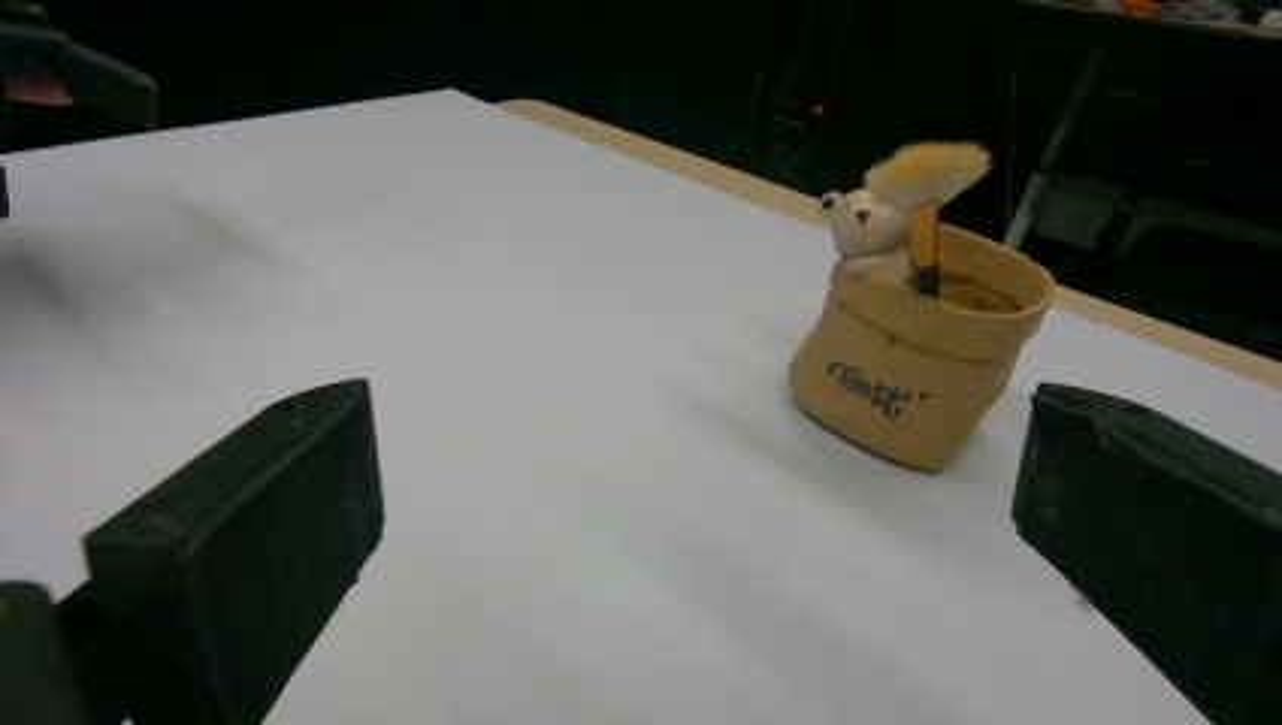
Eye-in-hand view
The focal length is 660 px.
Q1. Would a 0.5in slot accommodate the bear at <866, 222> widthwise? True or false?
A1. false

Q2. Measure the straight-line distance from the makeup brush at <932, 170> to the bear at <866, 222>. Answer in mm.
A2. 26mm

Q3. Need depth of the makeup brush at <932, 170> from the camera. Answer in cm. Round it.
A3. 21cm

